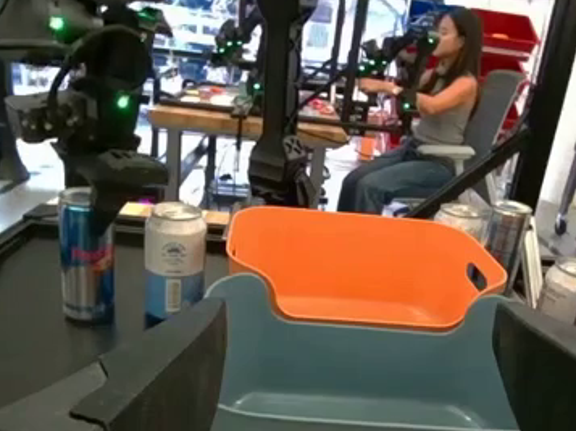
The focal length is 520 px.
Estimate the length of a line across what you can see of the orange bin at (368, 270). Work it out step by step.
Physical span ≈ 29.0 cm
Opposite edges: (229, 257), (504, 282)
Span in pixels = √((504 - 229)² + (282 - 257)²) = 276 px
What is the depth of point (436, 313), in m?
0.646
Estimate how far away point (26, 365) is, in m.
0.489
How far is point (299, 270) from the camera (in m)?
0.622
